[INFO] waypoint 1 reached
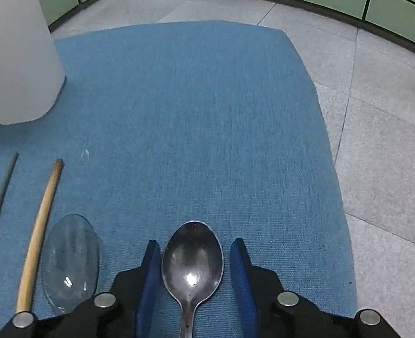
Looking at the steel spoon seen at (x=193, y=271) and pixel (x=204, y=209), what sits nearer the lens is the steel spoon seen at (x=193, y=271).
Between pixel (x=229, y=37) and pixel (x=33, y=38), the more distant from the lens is pixel (x=229, y=37).
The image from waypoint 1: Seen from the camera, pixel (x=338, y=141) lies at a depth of 80 cm.
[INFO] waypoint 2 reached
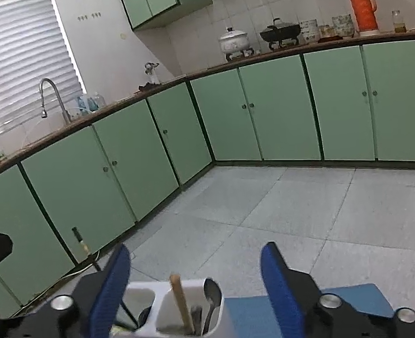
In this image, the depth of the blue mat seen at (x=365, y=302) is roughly 32 cm.
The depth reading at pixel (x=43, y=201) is 129 cm.
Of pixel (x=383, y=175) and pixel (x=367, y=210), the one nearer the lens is pixel (x=367, y=210).
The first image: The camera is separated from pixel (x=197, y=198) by 15 cm.
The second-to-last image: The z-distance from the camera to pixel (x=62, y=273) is 11 cm.
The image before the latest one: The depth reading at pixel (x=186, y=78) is 20 cm.
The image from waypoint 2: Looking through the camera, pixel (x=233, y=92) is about 189 cm away.
